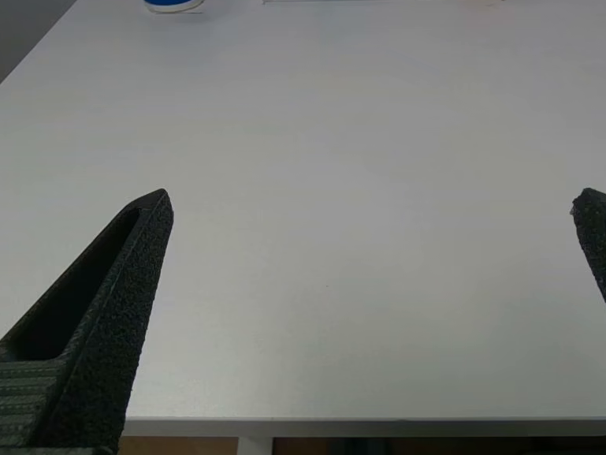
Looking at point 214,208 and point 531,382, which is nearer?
point 531,382

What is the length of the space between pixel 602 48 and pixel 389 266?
0.317 m

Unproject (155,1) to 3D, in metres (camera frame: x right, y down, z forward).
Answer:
(-0.150, -0.232, 0.524)

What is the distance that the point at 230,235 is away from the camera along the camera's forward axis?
31.8 centimetres

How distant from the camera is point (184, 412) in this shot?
244 mm

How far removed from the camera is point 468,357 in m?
0.250

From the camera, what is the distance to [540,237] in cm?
29.8

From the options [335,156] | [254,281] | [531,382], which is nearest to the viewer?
[531,382]

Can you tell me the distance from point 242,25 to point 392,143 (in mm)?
225

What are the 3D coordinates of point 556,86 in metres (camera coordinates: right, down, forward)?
(0.209, -0.116, 0.401)

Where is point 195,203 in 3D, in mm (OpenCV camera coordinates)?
(-70, -16, 340)

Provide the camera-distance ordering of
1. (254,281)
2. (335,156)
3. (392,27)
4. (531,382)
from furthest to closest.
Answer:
1. (392,27)
2. (335,156)
3. (254,281)
4. (531,382)

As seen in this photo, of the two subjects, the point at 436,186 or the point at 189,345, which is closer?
the point at 189,345

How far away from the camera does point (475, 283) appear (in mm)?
279

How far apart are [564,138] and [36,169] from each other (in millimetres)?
384

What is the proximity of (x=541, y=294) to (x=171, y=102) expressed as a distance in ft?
1.027

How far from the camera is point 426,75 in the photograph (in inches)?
16.55

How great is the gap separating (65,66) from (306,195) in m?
0.284

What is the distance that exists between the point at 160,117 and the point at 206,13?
16.7 centimetres

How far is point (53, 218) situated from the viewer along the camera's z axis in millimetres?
341

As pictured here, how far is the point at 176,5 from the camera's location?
0.528m

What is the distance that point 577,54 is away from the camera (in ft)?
1.404

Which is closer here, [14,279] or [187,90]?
[14,279]
